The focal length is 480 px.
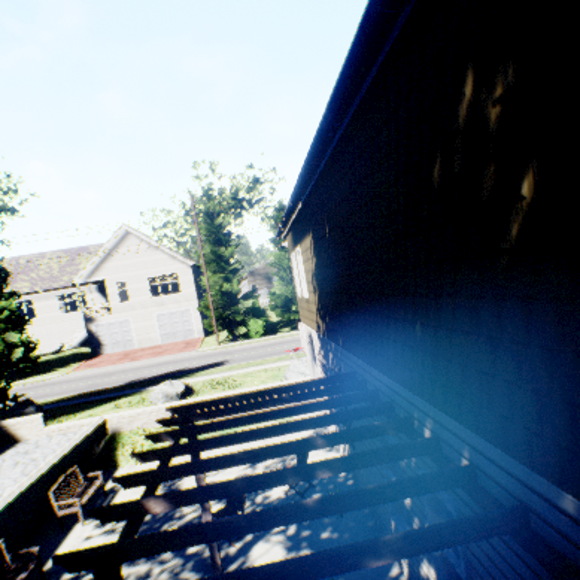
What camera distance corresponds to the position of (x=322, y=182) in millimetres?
8936

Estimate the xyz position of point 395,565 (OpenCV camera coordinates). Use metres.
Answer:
(1.80, 4.69, 7.73)

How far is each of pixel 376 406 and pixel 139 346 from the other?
1615 inches

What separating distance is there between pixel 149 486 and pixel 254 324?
3345 centimetres

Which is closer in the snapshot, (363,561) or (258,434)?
(363,561)

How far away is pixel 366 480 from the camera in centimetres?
961

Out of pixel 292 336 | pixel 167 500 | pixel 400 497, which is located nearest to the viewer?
pixel 400 497

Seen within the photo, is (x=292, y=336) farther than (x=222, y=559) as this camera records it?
Yes

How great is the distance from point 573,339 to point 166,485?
13074 mm

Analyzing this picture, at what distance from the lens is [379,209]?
5.59 metres

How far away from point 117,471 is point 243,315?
24545 mm

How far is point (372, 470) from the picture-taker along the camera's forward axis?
8750 mm

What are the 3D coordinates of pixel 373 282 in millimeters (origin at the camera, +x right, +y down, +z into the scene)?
(1135, -80, 6398)

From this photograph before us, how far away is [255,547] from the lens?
9.13 m

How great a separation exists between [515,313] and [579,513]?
3.97 ft

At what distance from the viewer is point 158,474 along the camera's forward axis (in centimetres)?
531

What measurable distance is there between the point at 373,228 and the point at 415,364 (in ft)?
5.95

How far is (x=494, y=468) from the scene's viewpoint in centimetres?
358

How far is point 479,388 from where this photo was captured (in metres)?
3.64

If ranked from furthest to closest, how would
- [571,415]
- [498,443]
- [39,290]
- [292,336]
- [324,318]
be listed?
[39,290], [292,336], [324,318], [498,443], [571,415]

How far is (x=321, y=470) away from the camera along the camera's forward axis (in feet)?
15.2

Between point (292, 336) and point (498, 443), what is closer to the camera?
point (498, 443)

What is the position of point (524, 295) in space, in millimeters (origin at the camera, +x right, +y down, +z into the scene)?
(1426, 44, 2838)
